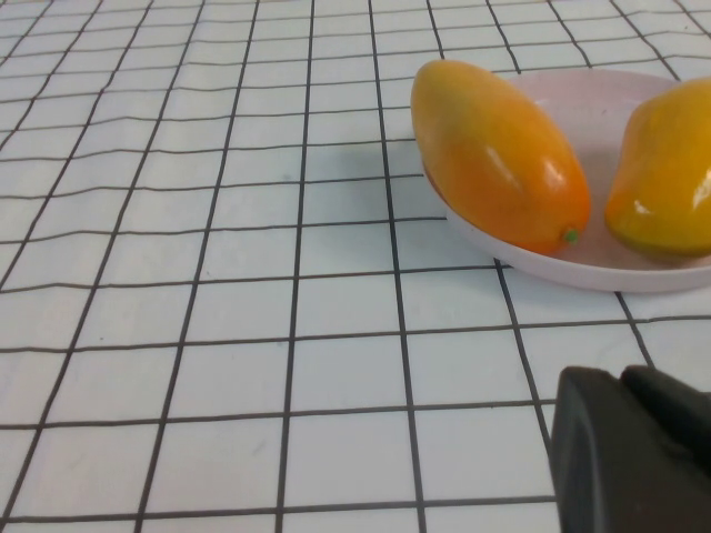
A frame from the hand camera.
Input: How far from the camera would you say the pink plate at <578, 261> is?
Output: 11.9 inches
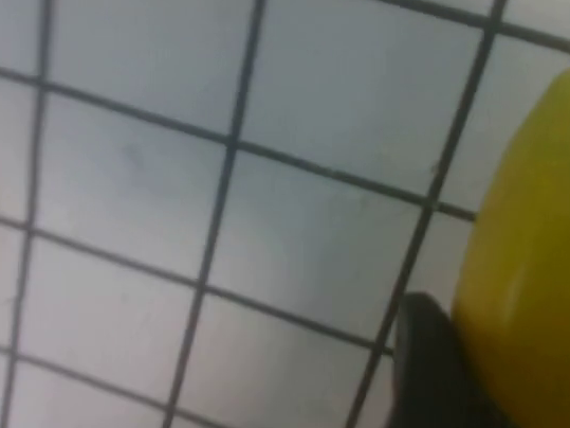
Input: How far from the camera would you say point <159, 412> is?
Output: 7.6 inches
